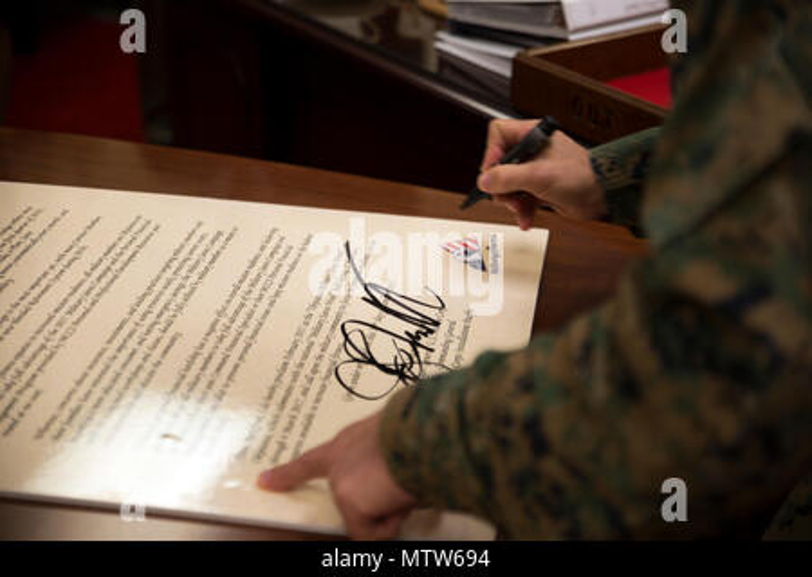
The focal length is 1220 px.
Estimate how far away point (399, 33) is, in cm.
169.4
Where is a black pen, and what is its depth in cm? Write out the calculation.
Pixel: (520, 154)
Endpoints: (461, 208), (556, 121)
Size in pixels = sqrt((556 - 461)^2 + (208 - 121)^2) = 129 px
True size ≈ 12.0 cm
Distance from the camera = focal length * true size / size in pixels = 1220 * 12.0 / 129 = 113.5 cm
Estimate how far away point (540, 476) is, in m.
0.758
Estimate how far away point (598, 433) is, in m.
0.734
